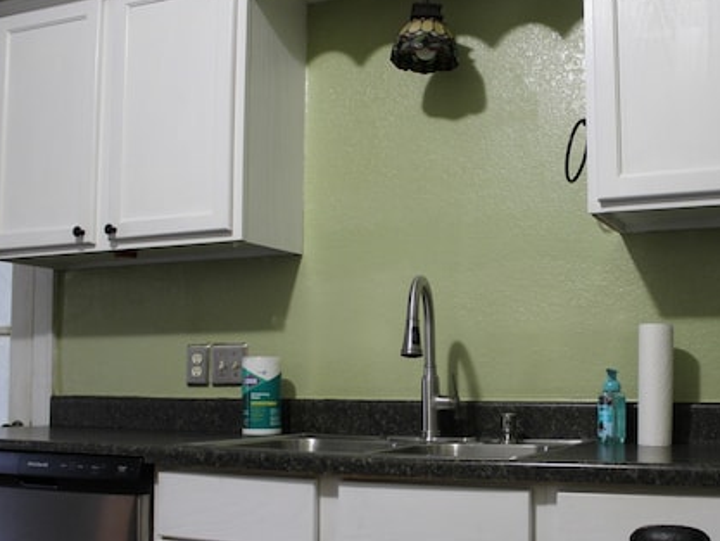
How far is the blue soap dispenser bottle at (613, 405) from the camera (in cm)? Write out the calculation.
Edges: (611, 367), (611, 443)
True size ~ 17.6 cm
Size in the image = 443 - 367 = 76 px
Focal length ~ 800 px
Distance = focal length * true size / size in the image = 800 * 17.6 / 76 = 185.3 cm
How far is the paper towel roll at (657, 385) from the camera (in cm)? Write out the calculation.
Edges: (656, 322), (654, 448)
True size ~ 28.2 cm
Size in the image = sqrt((656 - 654)**2 + (448 - 322)**2) = 126 px
Distance = focal length * true size / size in the image = 800 * 28.2 / 126 = 179.0 cm
